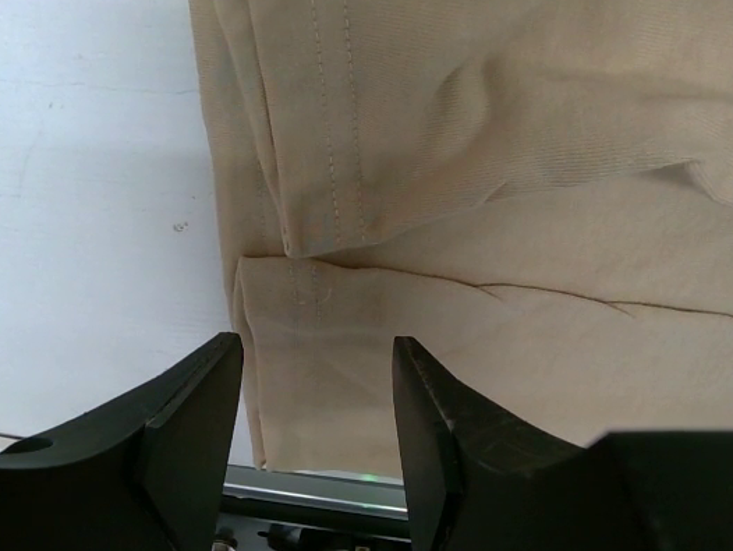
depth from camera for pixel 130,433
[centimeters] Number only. 7.8
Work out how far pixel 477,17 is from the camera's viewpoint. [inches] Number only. 4.8
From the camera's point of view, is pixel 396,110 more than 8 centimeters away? yes
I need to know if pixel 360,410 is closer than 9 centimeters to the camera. no
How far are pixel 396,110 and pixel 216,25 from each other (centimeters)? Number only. 4.7
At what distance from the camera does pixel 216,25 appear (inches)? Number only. 5.0
